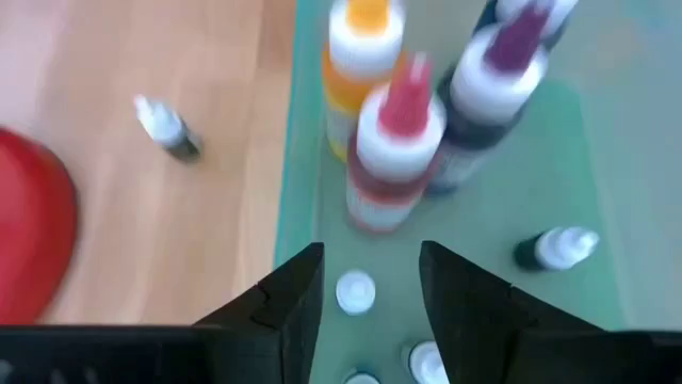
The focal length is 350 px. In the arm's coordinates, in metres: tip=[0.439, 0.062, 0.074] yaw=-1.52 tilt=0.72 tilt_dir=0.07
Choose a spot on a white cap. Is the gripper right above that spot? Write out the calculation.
White cap: at (356, 291)
Spot straight below the gripper: (370, 276)
Error right in the image ≈ -0.005 m
Error up in the image ≈ -0.007 m
Image right, in the arm's axes = (cos(yaw), sin(yaw)) = (cos(-1.52), sin(-1.52)) = (0.051, -0.999)
Image up, in the arm's axes = (-sin(yaw), cos(yaw)) = (0.999, 0.051)
Move = error right × image right + error up × image up = -0.005 × (0.051, -0.999) + (-0.007) × (0.999, 0.051) = (-0.007, 0.005) m
New position = tip + move = (0.439, 0.062) + (-0.007, 0.005) = (0.432, 0.067) m
Distance to move = √((-0.007)² + 0.005²) = 0.009 m
Lined up (within 0.02 m)? 0.009 < 0.02, so yes
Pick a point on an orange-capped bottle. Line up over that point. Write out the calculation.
Orange-capped bottle: at (363, 51)
Spot straight below the gripper: (370, 276)
Error right in the image ≈ -0.002 m
Error up in the image ≈ 0.067 m
Image right, in the arm's axes = (cos(yaw), sin(yaw)) = (cos(-1.52), sin(-1.52)) = (0.051, -0.999)
Image up, in the arm's axes = (-sin(yaw), cos(yaw)) = (0.999, 0.051)
Move = error right × image right + error up × image up = -0.002 × (0.051, -0.999) + 0.067 × (0.999, 0.051) = (0.067, 0.005) m
New position = tip + move = (0.439, 0.062) + (0.067, 0.005) = (0.506, 0.067) m
Distance to move = √(0.067² + 0.005²) = 0.067 m
Lined up before moving (within 0.02 m)? 0.067 ≥ 0.02, so no
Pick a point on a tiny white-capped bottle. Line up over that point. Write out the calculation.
Tiny white-capped bottle: at (164, 126)
Spot straight below the gripper: (370, 276)
Error right in the image ≈ -0.104 m
Error up in the image ≈ 0.077 m
Image right, in the arm's axes = (cos(yaw), sin(yaw)) = (cos(-1.52), sin(-1.52)) = (0.051, -0.999)
Image up, in the arm's axes = (-sin(yaw), cos(yaw)) = (0.999, 0.051)
Move = error right × image right + error up × image up = -0.104 × (0.051, -0.999) + 0.077 × (0.999, 0.051) = (0.072, 0.108) m
New position = tip + move = (0.439, 0.062) + (0.072, 0.108) = (0.511, 0.170) m
Distance to move = √(0.072² + 0.108²) = 0.130 m
Lined up before moving (within 0.02 m)? 0.130 ≥ 0.02, so no
